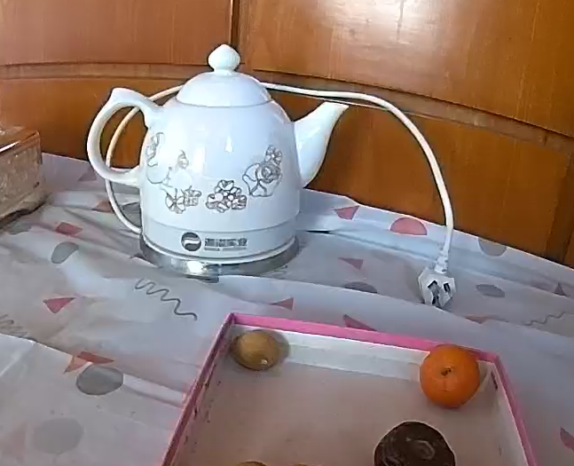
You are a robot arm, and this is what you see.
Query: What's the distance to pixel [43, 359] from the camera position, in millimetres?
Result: Roughly 336 mm.
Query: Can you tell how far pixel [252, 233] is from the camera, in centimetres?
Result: I'd say 47.3 cm.
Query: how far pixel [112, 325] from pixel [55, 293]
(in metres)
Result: About 0.080 m.
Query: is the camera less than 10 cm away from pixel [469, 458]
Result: nope
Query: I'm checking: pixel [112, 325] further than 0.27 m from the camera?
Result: yep
